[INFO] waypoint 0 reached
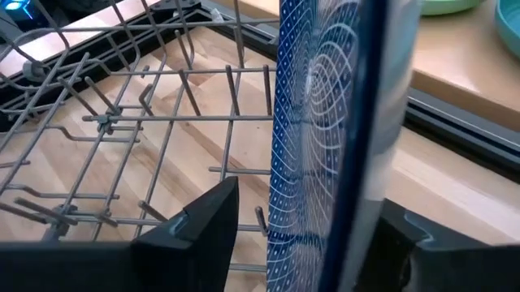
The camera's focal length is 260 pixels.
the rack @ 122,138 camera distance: 27.7 cm
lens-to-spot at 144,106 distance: 30.5 cm
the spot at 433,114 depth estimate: 26.2 cm
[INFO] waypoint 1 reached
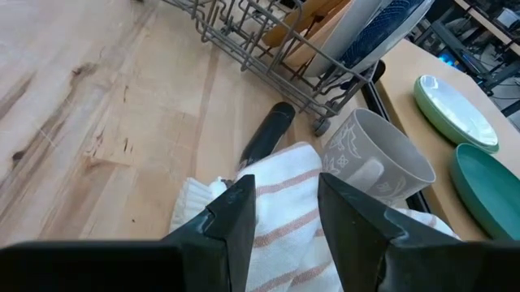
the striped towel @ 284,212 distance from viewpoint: 20.8 cm
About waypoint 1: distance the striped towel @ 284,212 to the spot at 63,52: 27.8 cm
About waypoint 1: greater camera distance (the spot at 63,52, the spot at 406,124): The spot at 406,124
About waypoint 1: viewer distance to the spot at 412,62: 87.0 cm
